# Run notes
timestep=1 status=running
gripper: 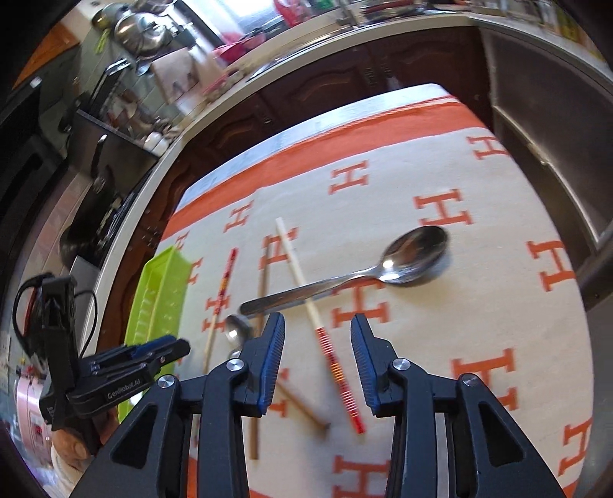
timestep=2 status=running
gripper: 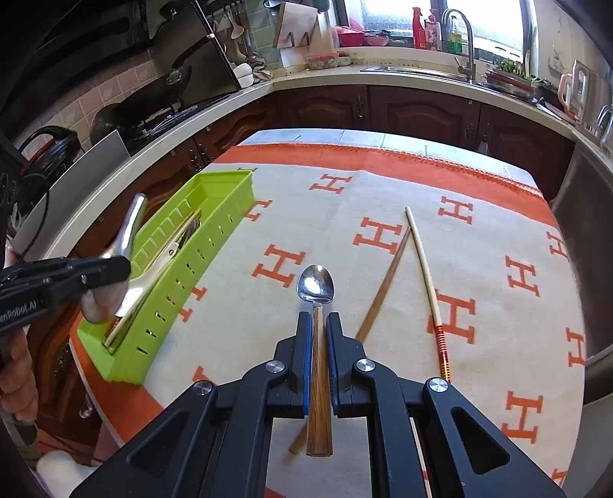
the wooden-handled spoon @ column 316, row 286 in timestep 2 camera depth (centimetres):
17.8
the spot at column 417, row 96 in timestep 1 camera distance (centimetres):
29.5
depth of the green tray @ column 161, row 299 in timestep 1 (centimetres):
26.8
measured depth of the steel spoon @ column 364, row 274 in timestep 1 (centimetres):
19.0
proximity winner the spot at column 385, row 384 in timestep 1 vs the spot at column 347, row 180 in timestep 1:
spot at column 385, row 384 in timestep 1
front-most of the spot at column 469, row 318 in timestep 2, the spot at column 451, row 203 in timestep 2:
spot at column 469, row 318 in timestep 2
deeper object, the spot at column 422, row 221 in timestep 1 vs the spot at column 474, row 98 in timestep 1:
spot at column 474, row 98 in timestep 1
